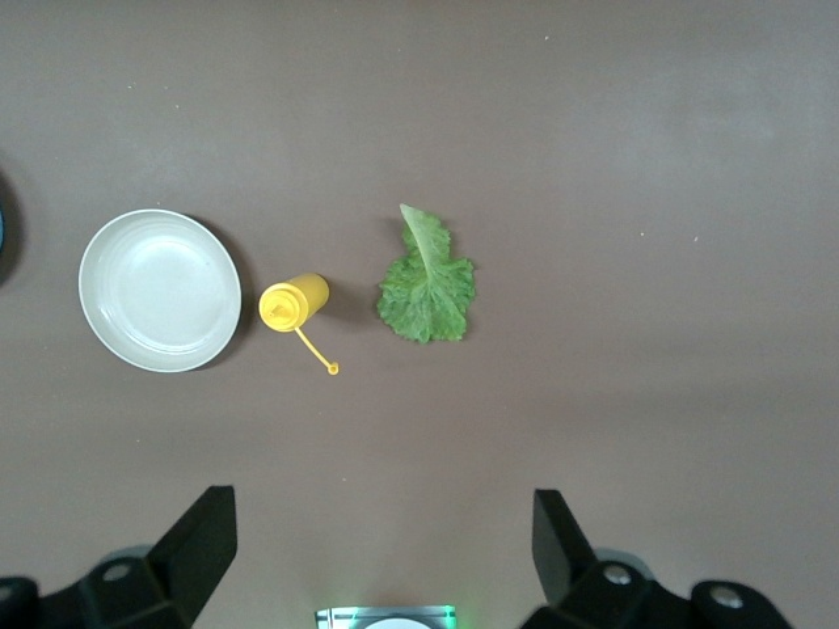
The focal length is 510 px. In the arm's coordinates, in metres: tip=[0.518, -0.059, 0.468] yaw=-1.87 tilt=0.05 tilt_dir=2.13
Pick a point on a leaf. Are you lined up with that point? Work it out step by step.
Leaf: at (426, 287)
Spot straight below the gripper: (422, 307)
Error right in the image ≈ 0.005 m
Error up in the image ≈ 0.025 m
Image right, in the arm's axes = (cos(yaw), sin(yaw)) = (cos(-1.87), sin(-1.87)) = (-0.295, -0.956)
Image up, in the arm's axes = (-sin(yaw), cos(yaw)) = (0.956, -0.295)
Move = error right * image right + error up * image up = 0.005 * (-0.295, -0.956) + 0.025 * (0.956, -0.295) = (0.022, -0.012) m
New position = tip + move = (0.518, -0.059) + (0.022, -0.012) = (0.540, -0.071) m
Length of the move = sqrt(0.022^2 + (-0.012)^2) = 0.025 m
Lined up (within 0.02 m)? 0.025 >= 0.02, so no
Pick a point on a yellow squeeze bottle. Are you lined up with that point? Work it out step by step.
Yellow squeeze bottle: at (290, 302)
Spot straight below the gripper: (422, 307)
Error right in the image ≈ -0.122 m
Error up in the image ≈ 0.025 m
Image right, in the arm's axes = (cos(yaw), sin(yaw)) = (cos(-1.87), sin(-1.87)) = (-0.295, -0.956)
Image up, in the arm's axes = (-sin(yaw), cos(yaw)) = (0.956, -0.295)
Move = error right * image right + error up * image up = -0.122 * (-0.295, -0.956) + 0.025 * (0.956, -0.295) = (0.060, 0.109) m
New position = tip + move = (0.518, -0.059) + (0.060, 0.109) = (0.578, 0.050) m
Length of the move = sqrt(0.060^2 + 0.109^2) = 0.124 m
Lined up (within 0.02 m)? 0.124 >= 0.02, so no
